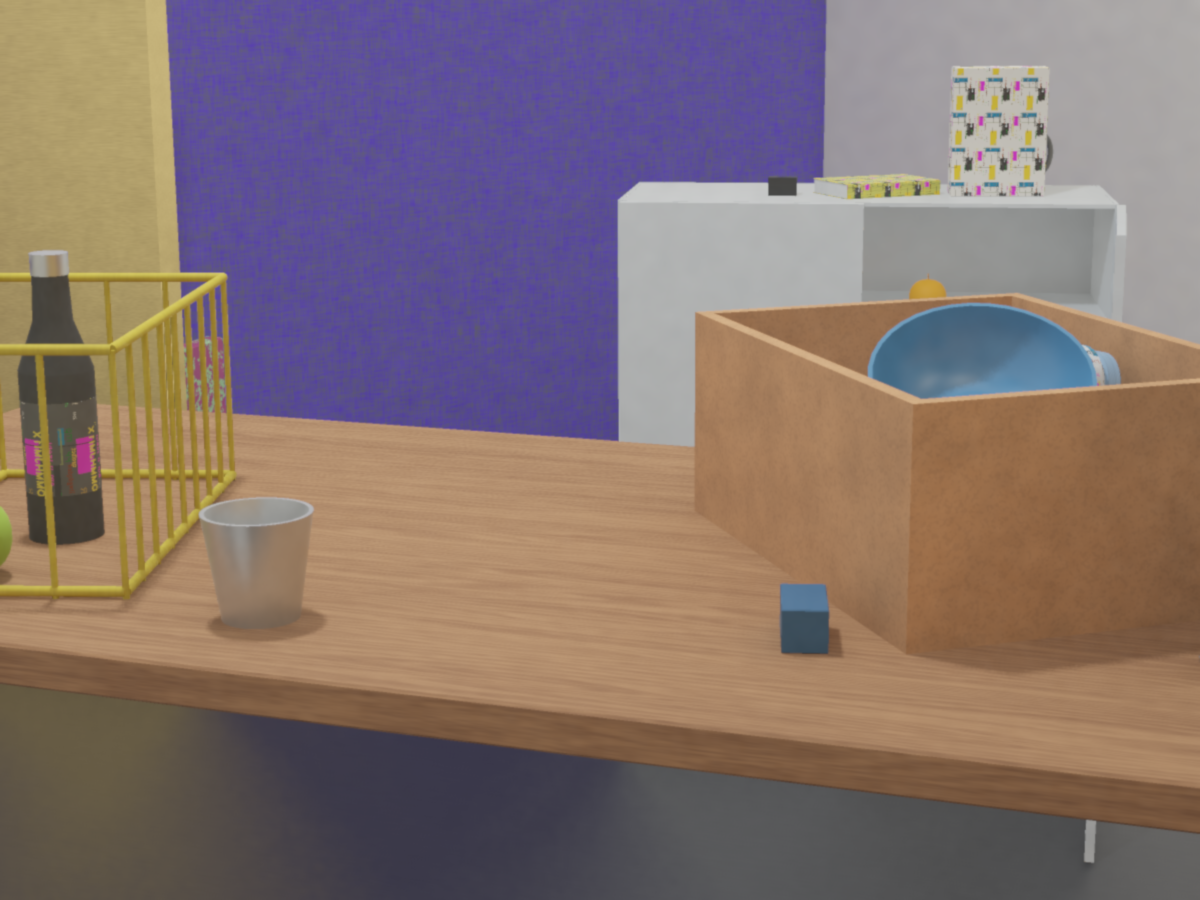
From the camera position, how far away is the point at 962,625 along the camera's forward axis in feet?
4.47

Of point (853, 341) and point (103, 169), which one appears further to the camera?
point (103, 169)

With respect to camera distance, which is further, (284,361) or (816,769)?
(284,361)

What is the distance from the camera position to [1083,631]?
1.39 metres

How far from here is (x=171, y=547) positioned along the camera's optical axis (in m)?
1.60

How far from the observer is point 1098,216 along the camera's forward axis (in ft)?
11.50

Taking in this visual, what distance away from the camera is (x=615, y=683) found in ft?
4.27

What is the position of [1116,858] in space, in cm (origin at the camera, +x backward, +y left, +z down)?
(-311.6, -79.0, 62.5)

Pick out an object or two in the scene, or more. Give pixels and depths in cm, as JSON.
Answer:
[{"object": "bottle", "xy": [63, 414], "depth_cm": 161.0}]

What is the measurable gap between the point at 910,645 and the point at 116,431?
22.83 inches

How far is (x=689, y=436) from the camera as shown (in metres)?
3.43

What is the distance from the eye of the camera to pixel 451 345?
17.925ft

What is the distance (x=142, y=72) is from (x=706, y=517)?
2274 mm

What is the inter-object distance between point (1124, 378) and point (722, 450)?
322mm

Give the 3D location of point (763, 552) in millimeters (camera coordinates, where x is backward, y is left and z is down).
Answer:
(-1583, -127, 80)

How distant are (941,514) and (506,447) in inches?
27.52

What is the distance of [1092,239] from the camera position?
358.4 cm

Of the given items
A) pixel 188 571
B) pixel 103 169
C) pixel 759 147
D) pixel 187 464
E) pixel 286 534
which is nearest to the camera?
pixel 286 534
